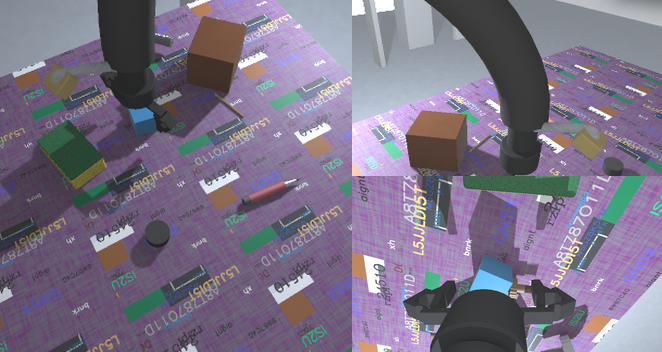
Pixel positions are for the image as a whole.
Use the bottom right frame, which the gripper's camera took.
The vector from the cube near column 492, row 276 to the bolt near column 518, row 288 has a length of 5.2cm.
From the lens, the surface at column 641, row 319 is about 139.3cm away.
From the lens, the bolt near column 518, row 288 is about 19.6cm away.
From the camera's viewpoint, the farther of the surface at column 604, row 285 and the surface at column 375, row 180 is the surface at column 604, row 285.
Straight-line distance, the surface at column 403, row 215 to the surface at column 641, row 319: 199.3cm.
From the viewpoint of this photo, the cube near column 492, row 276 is 16.1cm away.
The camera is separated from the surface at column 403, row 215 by 17.2cm.
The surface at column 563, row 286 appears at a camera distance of 21.8cm.
